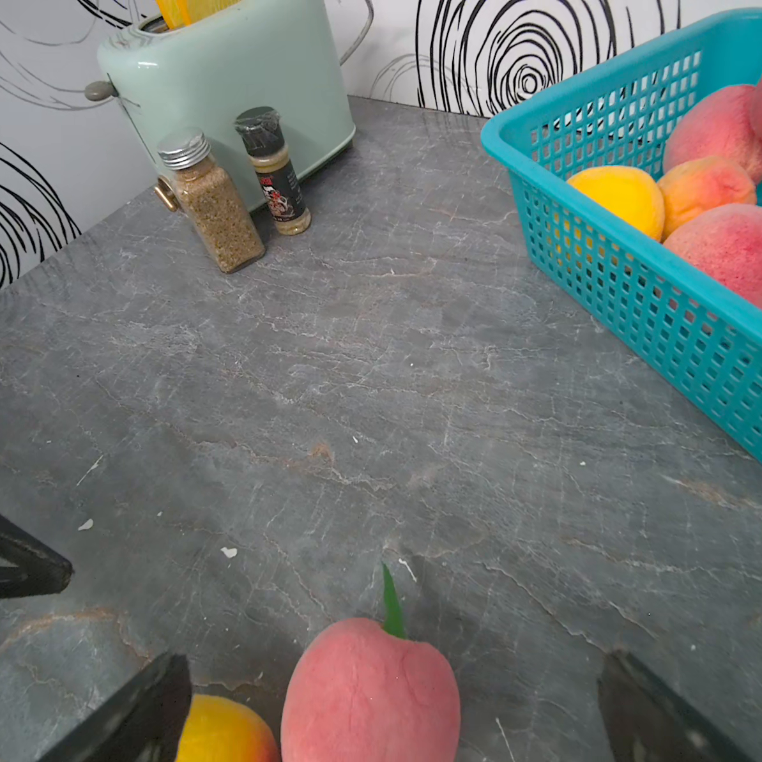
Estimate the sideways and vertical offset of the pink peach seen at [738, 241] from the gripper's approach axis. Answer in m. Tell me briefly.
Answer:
It's 0.195 metres right and 0.046 metres up.
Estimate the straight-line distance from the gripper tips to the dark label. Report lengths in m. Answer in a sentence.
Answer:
The gap from the gripper tips to the dark label is around 0.422 metres.
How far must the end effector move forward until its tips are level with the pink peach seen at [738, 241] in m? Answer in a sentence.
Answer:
Along the gripper's pointing direction, the pink peach seen at [738, 241] lies ahead of the fingertips by 0.192 metres.
